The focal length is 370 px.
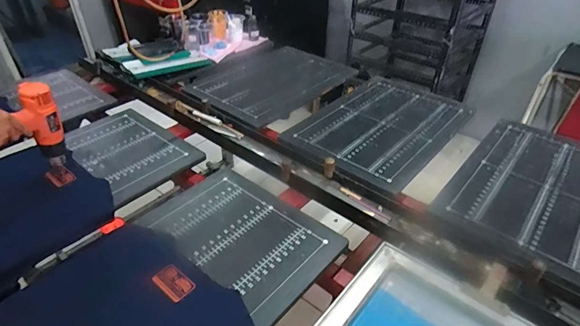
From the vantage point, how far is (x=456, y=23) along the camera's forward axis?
1.68m

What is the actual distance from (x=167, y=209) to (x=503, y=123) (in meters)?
1.04

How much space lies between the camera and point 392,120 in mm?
1185

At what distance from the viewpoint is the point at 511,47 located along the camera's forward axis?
2184 millimetres

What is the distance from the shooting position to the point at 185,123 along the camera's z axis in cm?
115.8

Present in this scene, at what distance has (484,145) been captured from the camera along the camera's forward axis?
3.504 feet

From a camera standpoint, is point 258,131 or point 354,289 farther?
point 258,131

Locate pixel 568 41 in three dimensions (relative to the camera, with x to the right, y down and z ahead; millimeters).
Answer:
(1486, -651, 1978)

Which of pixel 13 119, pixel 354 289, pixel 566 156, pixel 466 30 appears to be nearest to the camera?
pixel 354 289

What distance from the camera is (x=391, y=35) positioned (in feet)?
7.86

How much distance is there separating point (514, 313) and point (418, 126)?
64.2 centimetres

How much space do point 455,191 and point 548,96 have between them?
1.56 metres

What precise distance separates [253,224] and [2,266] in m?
0.51

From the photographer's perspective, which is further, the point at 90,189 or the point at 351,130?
the point at 351,130

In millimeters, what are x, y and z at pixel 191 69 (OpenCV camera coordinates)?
(-378, -359, 1424)

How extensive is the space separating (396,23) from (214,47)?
4.253 ft

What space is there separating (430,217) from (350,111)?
0.49m

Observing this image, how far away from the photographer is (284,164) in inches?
37.34

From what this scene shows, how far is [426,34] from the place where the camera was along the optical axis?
2316mm

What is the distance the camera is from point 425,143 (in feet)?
3.54

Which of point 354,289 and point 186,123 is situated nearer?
point 354,289

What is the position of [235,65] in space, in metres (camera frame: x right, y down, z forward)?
(-0.221, -0.399, 1.513)

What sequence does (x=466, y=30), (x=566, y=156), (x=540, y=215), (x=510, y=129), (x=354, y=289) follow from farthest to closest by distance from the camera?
1. (x=466, y=30)
2. (x=510, y=129)
3. (x=566, y=156)
4. (x=540, y=215)
5. (x=354, y=289)
